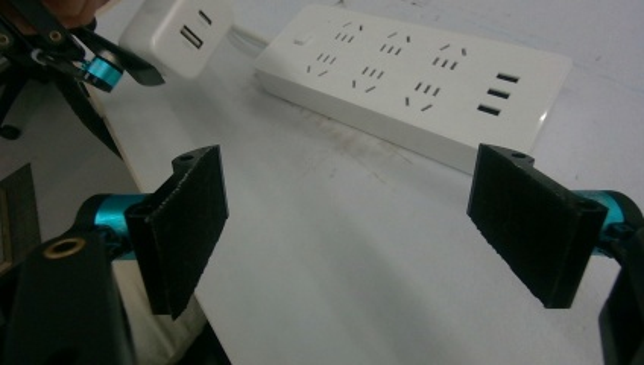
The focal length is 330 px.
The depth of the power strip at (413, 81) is 22cm.
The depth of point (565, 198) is 7cm.
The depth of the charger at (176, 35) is 16cm.
